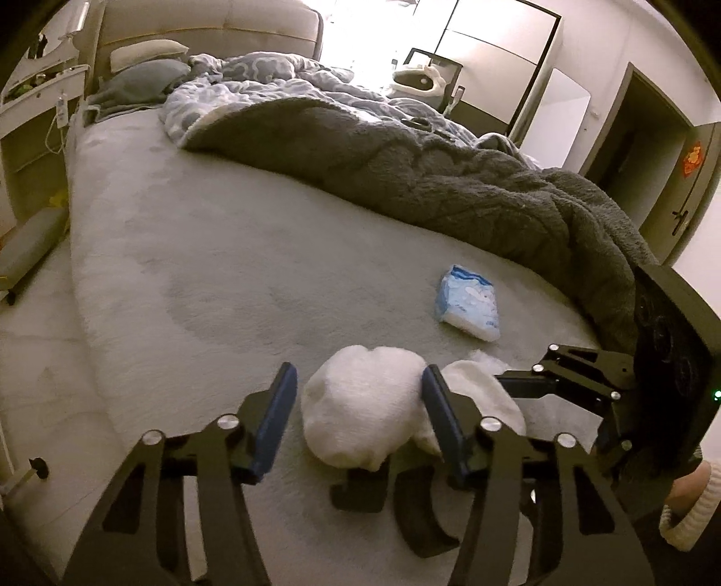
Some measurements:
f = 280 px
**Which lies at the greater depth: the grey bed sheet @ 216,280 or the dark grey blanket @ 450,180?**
The dark grey blanket.

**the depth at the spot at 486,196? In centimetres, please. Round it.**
30 centimetres.

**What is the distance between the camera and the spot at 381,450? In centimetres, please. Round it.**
10 centimetres.

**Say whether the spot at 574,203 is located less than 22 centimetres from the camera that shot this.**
No.

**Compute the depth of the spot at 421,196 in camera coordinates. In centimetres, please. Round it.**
29 centimetres.

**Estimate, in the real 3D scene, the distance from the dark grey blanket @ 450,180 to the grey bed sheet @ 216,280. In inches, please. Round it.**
11 inches.

